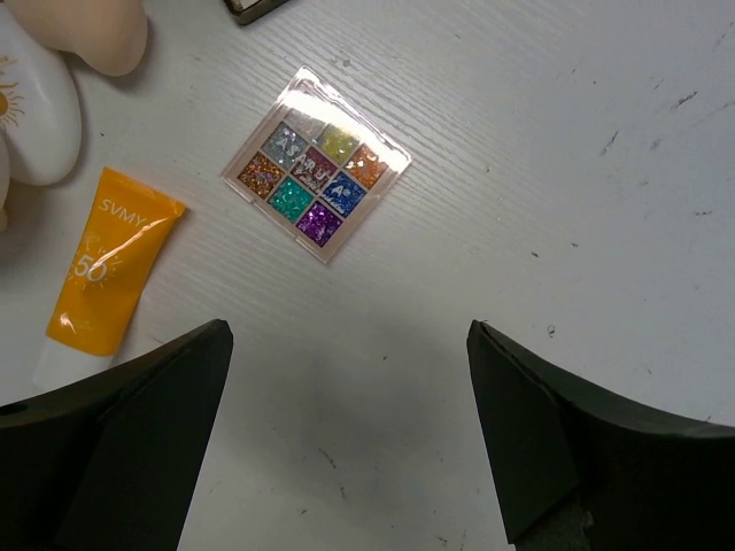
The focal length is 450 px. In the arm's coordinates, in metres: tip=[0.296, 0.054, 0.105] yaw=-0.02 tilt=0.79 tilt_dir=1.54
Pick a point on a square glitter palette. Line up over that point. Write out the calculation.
Square glitter palette: pixel (315, 165)
Spot straight below the gripper: (353, 295)
Offset right in the image: about -0.020 m
Offset up in the image: about 0.068 m
Image right, in the arm's axes = (cos(yaw), sin(yaw)) = (cos(-0.02), sin(-0.02)) = (1.000, -0.020)
Image up, in the arm's axes = (-sin(yaw), cos(yaw)) = (0.020, 1.000)
Move = offset right * image right + offset up * image up = -0.020 * (1.000, -0.020) + 0.068 * (0.020, 1.000) = (-0.019, 0.068) m
Target = tip + move = (0.296, 0.054) + (-0.019, 0.068) = (0.277, 0.122) m
Length of the move = sqrt((-0.019)^2 + 0.068^2) = 0.071 m
Already lined up (within 0.02 m)? 0.071 >= 0.02, so no
